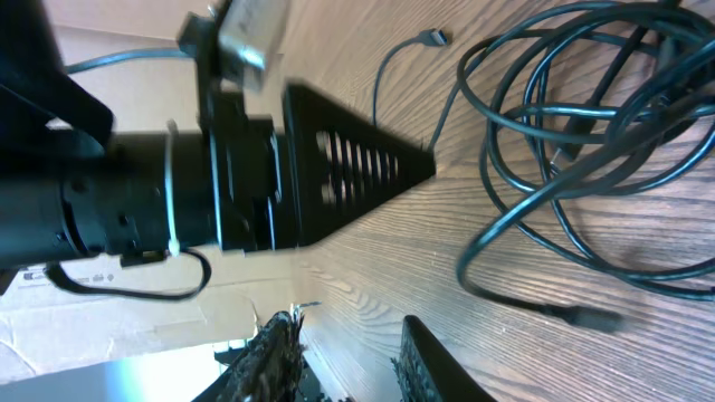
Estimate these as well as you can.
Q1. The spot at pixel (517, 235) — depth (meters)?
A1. approx. 0.256 meters

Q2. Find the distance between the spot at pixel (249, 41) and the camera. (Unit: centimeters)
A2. approx. 16.8 centimeters

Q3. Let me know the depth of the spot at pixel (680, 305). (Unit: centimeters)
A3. approx. 16.7 centimeters

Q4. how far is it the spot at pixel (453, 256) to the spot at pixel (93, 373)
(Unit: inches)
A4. approx. 51.5 inches

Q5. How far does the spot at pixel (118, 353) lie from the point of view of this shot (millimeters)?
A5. approx. 862 millimeters

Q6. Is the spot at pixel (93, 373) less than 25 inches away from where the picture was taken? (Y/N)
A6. N

